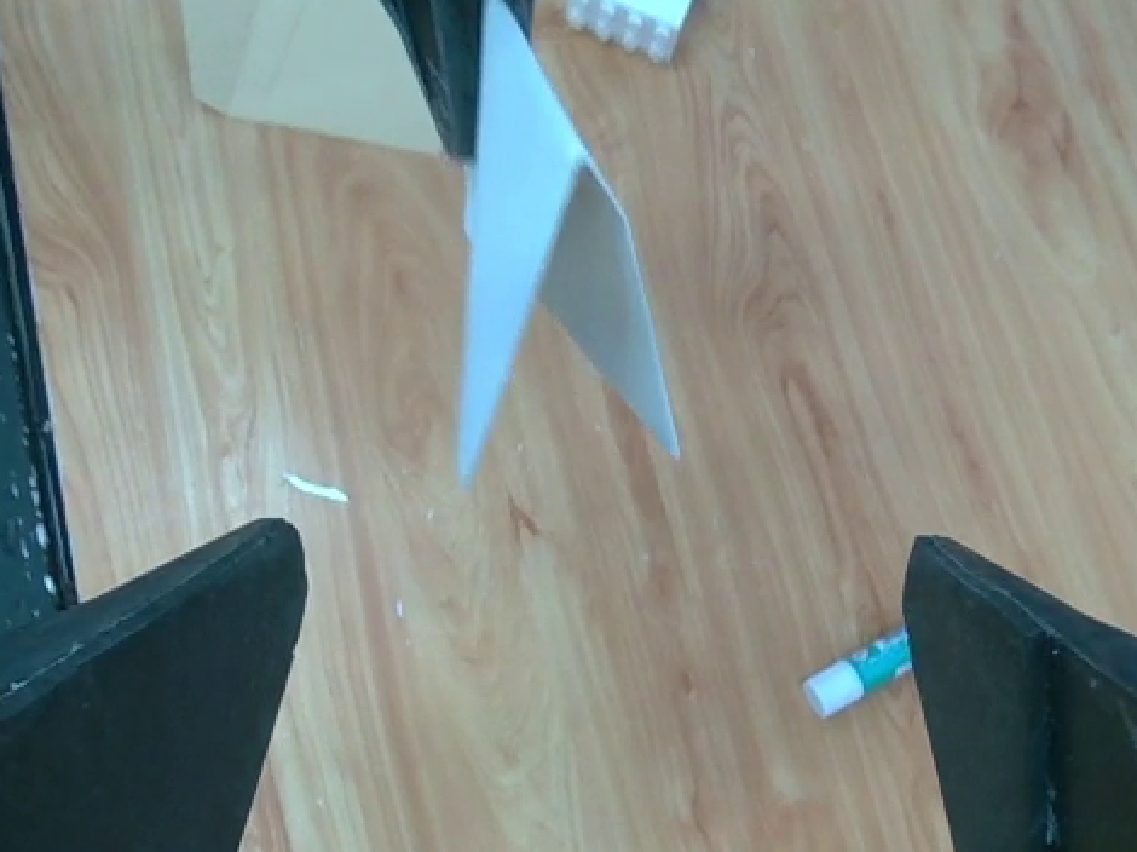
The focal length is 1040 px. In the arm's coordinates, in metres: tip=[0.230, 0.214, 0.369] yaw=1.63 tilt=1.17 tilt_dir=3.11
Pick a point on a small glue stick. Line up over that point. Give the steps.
Small glue stick: pixel (867, 671)
Going straight down, the gripper lands at: (485, 680)
Offset right in the picture ≈ 0.180 m
Offset up in the picture ≈ 0.004 m
Picture right, in the arm's axes = (cos(yaw), sin(yaw)) = (cos(1.63), sin(1.63)) = (-0.059, 0.998)
Picture up, in the arm's axes = (-sin(yaw), cos(yaw)) = (-0.998, -0.059)
Move = offset right * picture right + offset up * picture up = 0.180 * (-0.059, 0.998) + 0.004 * (-0.998, -0.059) = (-0.015, 0.179) m
Goal = tip + move = (0.230, 0.214) + (-0.015, 0.179) = (0.215, 0.393) m
Length of the move = sqrt((-0.015)^2 + 0.179^2) = 0.180 m
Lined up before moving (within 0.02 m)? 0.180 >= 0.02, so no
